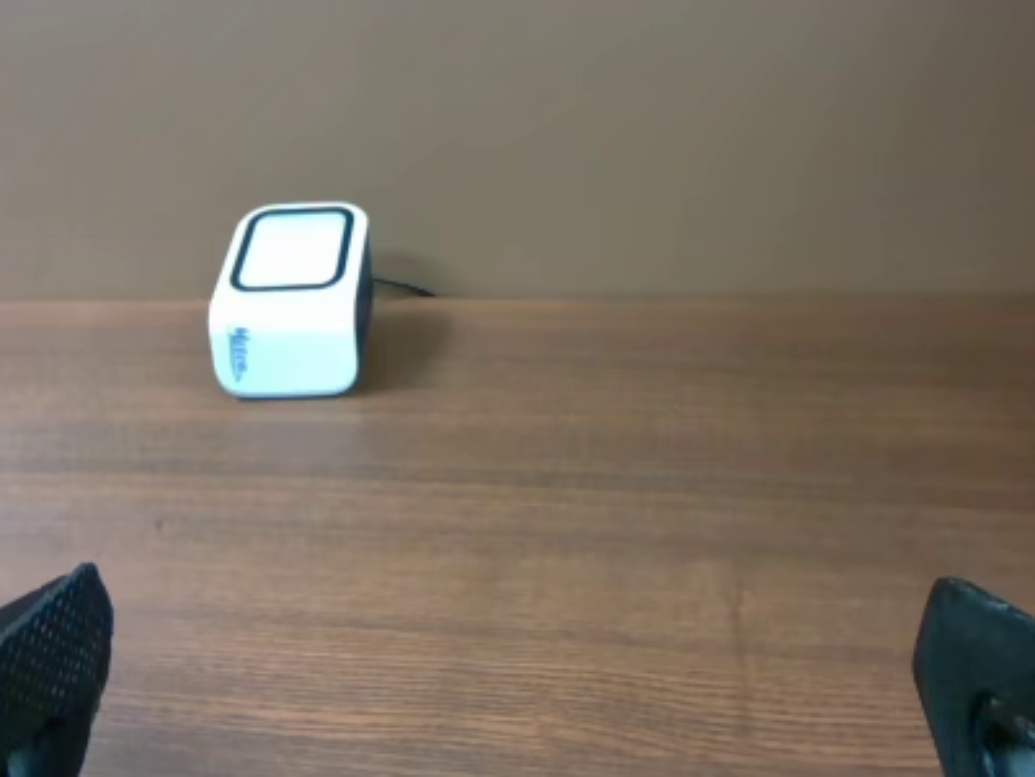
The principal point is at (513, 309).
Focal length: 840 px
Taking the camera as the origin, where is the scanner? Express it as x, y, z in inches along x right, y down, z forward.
-5.3, -0.2, 19.9

